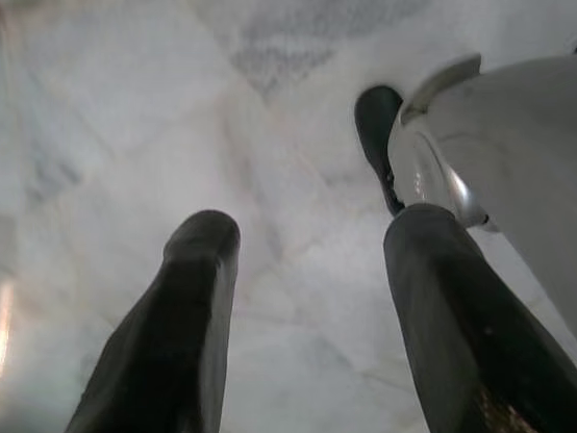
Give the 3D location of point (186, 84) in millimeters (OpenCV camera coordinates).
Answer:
(-139, -180, 565)

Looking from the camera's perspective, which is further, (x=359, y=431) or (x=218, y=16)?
(x=359, y=431)

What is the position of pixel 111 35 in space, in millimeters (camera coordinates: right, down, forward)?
(-236, -241, 546)

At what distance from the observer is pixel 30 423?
826 millimetres

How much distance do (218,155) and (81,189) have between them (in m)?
0.22

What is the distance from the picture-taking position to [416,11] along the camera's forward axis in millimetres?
523

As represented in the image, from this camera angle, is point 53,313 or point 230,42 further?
point 53,313

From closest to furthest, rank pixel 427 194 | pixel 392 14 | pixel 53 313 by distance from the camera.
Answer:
pixel 427 194 → pixel 392 14 → pixel 53 313

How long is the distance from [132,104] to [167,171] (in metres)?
0.10

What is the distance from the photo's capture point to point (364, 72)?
1.804 feet

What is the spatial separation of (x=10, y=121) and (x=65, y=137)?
81 mm

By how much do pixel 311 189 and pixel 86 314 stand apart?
0.44 m

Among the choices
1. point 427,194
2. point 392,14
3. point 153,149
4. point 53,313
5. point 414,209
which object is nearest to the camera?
point 414,209

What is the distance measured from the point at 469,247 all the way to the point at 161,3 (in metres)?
0.57

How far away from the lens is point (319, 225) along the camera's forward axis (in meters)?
0.62

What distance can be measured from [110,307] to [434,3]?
0.66m

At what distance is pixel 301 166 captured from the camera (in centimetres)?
59.4

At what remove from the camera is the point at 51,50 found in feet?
1.82

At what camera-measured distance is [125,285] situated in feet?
2.21

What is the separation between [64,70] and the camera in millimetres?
563

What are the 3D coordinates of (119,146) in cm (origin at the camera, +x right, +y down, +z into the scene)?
(-24.6, -10.2, 59.8)

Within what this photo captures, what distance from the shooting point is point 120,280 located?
0.67 m
